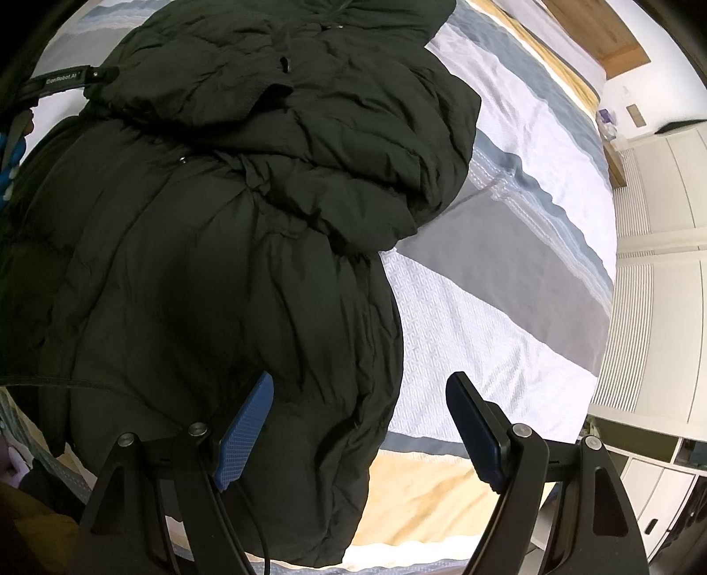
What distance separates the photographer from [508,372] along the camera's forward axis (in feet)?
1.104

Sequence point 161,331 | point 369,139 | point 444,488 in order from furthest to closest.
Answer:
point 444,488 → point 369,139 → point 161,331

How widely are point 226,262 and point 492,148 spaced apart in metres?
0.405

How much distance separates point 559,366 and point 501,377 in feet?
0.556

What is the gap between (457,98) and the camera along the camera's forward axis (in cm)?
23.5

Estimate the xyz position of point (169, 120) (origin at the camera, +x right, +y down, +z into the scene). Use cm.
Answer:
(-14.1, -13.5, 13.2)

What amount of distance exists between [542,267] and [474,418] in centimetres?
39.0

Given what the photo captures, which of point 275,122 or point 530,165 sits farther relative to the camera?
point 530,165

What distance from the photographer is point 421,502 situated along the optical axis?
0.301 m

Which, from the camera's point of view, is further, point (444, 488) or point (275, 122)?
point (444, 488)

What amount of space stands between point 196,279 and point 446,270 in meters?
0.254

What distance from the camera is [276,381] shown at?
212 millimetres

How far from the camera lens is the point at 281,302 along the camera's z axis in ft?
0.677

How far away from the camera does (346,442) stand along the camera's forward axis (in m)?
0.214

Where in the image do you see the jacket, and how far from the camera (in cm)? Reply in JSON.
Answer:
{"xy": [199, 265], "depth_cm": 16.5}

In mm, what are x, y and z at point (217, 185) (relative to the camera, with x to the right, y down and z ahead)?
(-110, -90, 178)

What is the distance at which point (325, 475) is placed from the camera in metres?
0.208

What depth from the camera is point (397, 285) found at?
0.283 m
